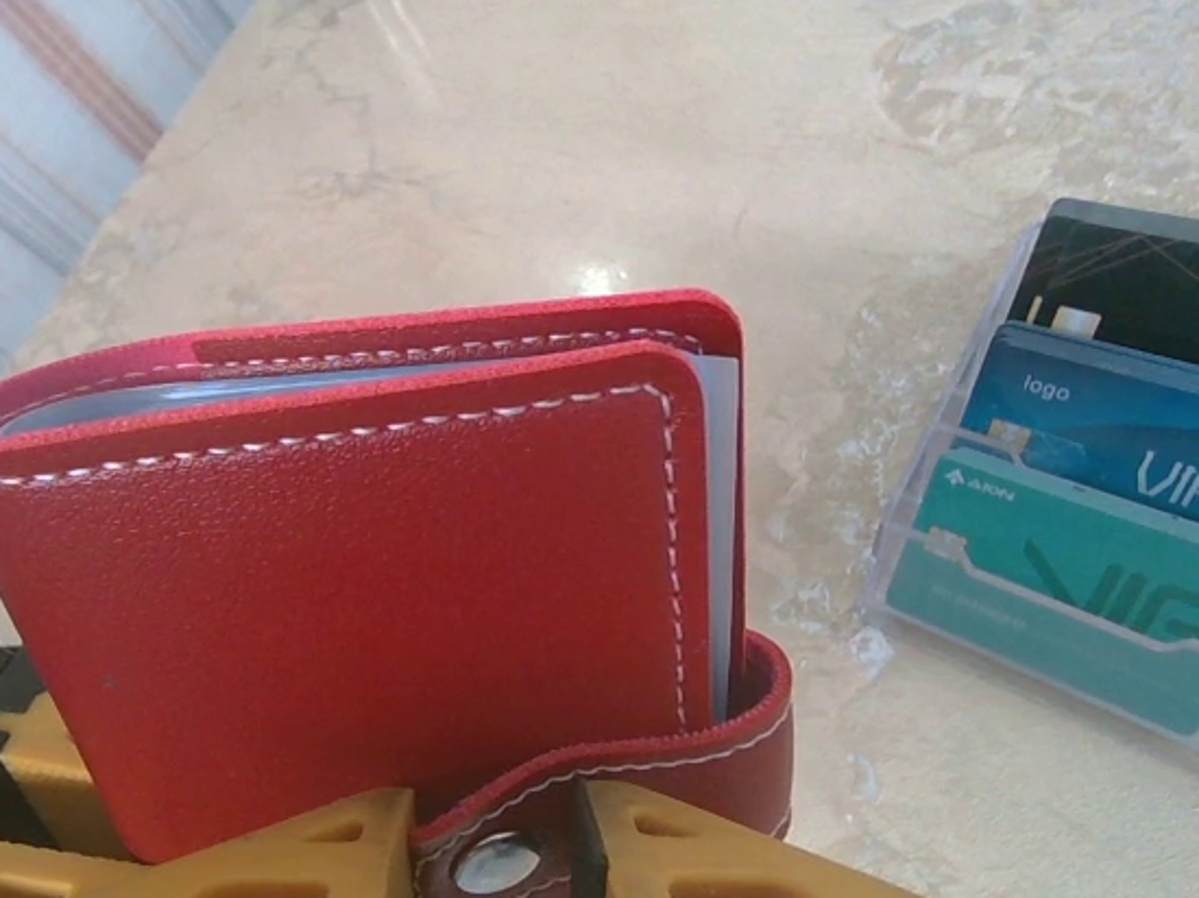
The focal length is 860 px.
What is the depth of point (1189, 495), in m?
0.23
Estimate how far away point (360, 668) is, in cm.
8.2
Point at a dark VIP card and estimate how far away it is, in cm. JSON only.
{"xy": [1115, 271], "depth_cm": 23.7}
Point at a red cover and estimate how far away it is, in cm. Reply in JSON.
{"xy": [430, 580], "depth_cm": 7.7}
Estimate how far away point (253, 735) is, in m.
0.09
